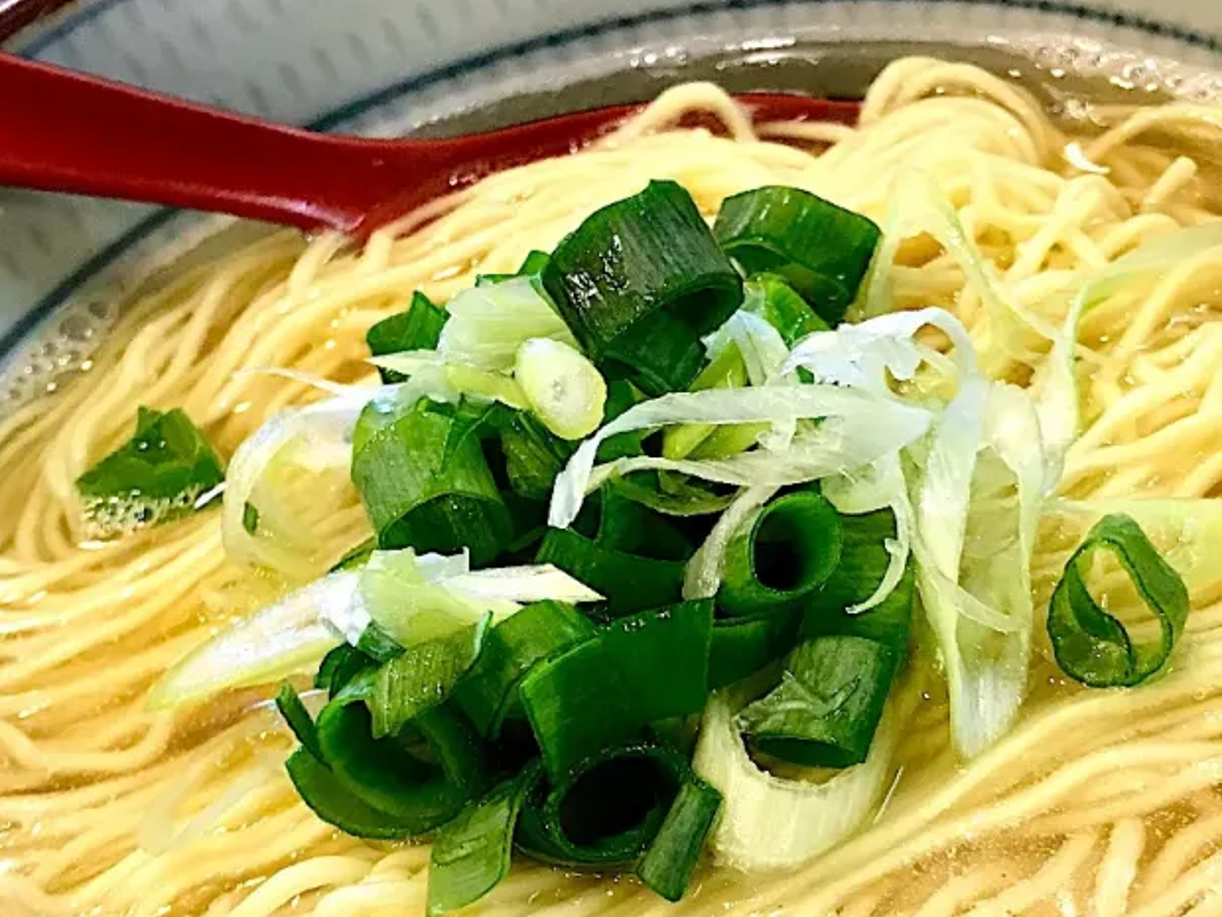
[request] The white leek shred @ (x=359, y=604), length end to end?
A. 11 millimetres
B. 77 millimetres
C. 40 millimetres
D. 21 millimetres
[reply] C. 40 millimetres
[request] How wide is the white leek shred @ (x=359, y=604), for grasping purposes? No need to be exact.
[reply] 7 millimetres
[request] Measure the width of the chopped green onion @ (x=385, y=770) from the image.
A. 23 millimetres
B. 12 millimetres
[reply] B. 12 millimetres
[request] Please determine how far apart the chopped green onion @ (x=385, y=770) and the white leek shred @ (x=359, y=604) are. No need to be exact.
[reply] 16 millimetres
